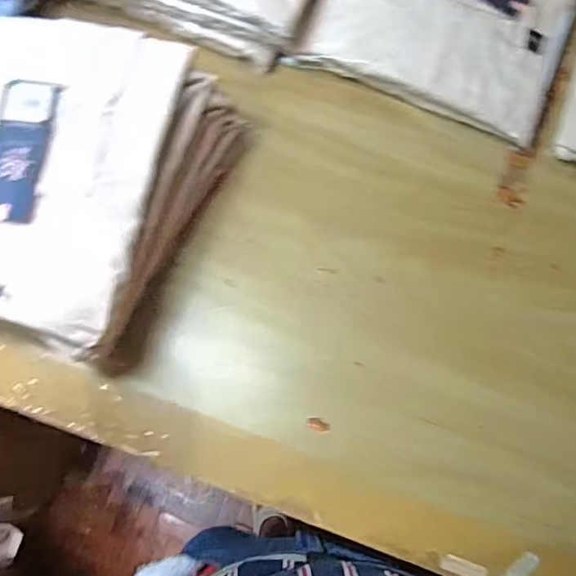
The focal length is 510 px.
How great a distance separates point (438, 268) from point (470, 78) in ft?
0.663

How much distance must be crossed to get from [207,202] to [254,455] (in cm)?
24.0

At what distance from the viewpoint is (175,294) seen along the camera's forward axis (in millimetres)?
477

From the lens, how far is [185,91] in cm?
45.3

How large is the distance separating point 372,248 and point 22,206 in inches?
11.49

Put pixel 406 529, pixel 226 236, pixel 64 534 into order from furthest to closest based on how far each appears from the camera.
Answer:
1. pixel 64 534
2. pixel 226 236
3. pixel 406 529

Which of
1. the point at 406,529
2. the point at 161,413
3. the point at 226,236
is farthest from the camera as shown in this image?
the point at 226,236

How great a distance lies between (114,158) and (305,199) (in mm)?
172

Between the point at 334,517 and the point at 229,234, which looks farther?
the point at 229,234

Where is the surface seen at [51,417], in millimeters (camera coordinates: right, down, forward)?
(-200, 113, 461)

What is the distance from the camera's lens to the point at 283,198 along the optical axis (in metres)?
0.507

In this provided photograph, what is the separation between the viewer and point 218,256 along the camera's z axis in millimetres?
489

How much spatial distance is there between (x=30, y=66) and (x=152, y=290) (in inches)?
8.25

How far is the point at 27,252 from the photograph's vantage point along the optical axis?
42.5 cm

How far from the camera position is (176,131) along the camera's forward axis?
45.1 cm

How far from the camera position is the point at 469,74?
507 mm

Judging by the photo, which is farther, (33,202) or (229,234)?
(229,234)

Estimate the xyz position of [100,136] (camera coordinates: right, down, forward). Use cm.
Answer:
(-14.8, -12.0, 44.1)

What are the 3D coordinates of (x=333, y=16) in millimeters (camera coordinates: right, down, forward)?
(52, -279, 540)

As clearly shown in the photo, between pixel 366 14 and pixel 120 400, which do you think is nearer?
pixel 120 400

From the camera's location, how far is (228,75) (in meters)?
0.541

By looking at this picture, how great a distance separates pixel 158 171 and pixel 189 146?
0.040 metres

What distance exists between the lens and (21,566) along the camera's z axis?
1.237m
